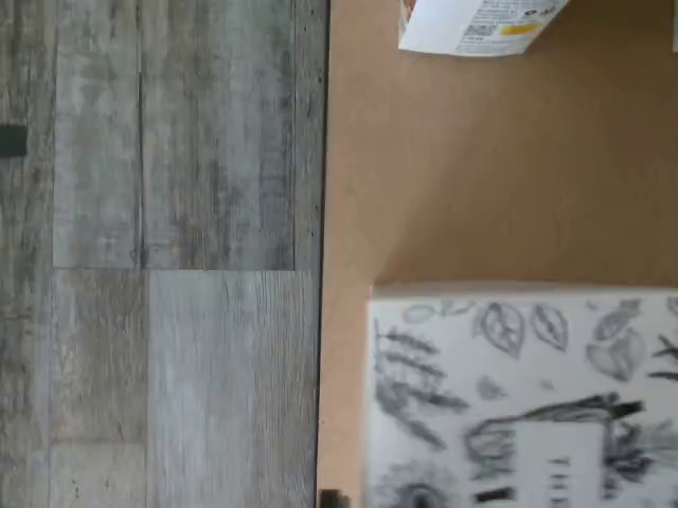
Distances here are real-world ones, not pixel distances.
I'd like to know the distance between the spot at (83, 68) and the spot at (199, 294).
About 143 mm
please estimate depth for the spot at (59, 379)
About 358 mm
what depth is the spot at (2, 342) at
About 358 mm
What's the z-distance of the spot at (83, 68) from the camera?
About 362 mm
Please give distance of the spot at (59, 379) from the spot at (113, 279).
About 62 mm
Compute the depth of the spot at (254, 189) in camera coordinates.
About 364 mm
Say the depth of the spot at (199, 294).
About 362 mm
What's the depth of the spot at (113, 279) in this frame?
About 360 mm
